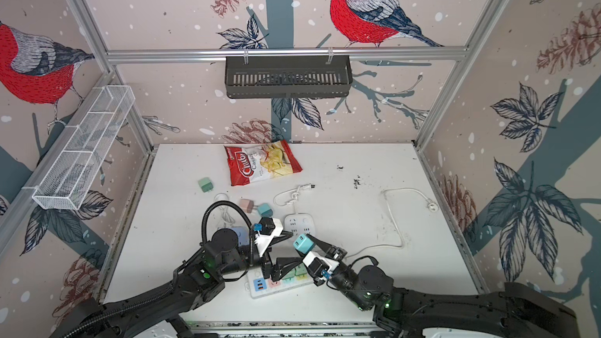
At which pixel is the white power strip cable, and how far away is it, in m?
(432, 206), 1.005 m
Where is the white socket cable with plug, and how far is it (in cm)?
(283, 198), 105.4 cm
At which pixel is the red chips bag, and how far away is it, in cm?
(246, 164), 109.9 cm
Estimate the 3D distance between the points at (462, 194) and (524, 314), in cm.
58.0
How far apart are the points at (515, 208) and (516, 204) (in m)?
0.012
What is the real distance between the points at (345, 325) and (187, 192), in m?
0.693
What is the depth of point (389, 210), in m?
0.973
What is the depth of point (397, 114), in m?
1.162
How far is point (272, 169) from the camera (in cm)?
110.3
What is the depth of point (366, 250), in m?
0.921
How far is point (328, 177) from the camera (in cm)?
114.2
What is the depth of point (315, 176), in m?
1.135
